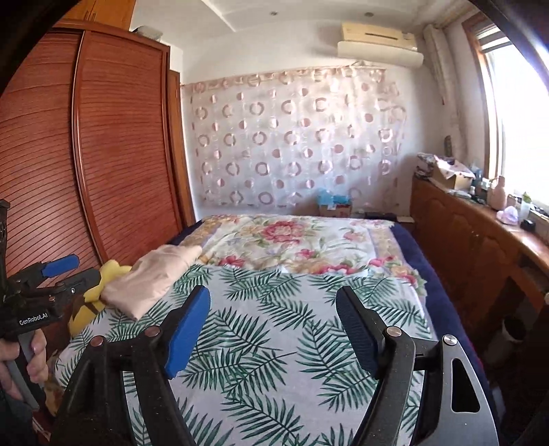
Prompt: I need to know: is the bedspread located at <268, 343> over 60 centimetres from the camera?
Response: No

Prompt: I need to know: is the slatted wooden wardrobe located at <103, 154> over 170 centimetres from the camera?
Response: No

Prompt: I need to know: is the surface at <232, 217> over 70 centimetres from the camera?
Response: Yes

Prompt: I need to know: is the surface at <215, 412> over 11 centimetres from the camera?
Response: Yes

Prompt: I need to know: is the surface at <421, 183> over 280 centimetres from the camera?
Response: No

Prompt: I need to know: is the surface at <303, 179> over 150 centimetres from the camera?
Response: Yes

